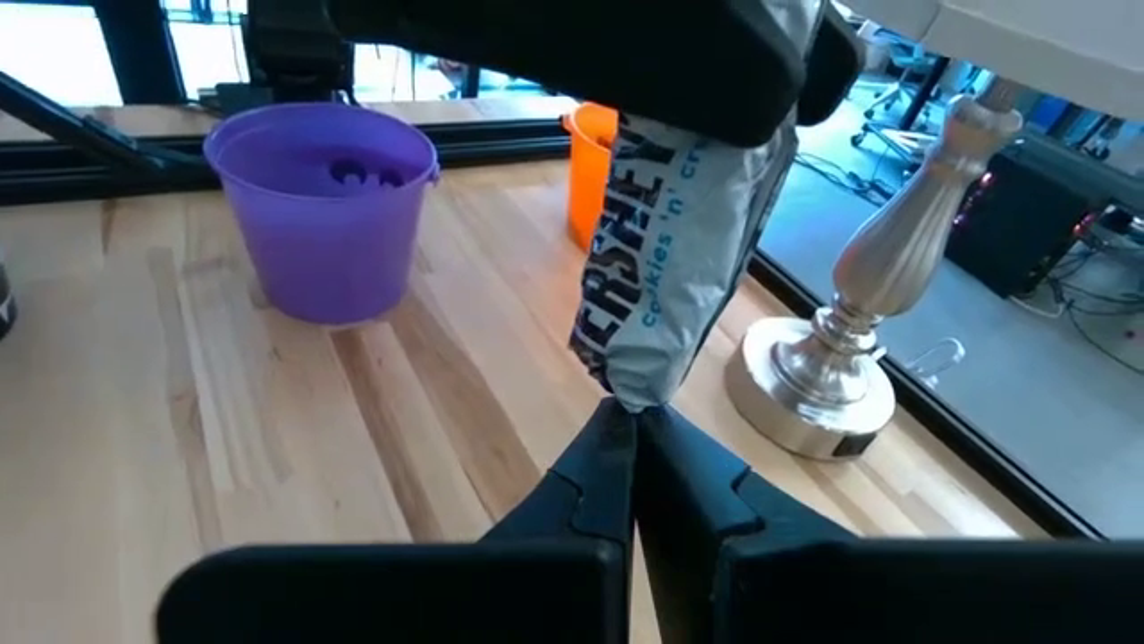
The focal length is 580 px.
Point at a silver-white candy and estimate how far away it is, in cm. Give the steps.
Location: (689, 233)
Endpoints: (603, 221), (744, 272)
Apparent span = sqrt((744 - 603)**2 + (272 - 221)**2) = 150 px
Physical span ~ 2.5 cm
Depth = focal length * physical span / apparent span = 580 * 2.5 / 150 = 9.7 cm
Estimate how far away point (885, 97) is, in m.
3.81
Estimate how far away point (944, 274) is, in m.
2.69
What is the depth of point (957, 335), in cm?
231.7
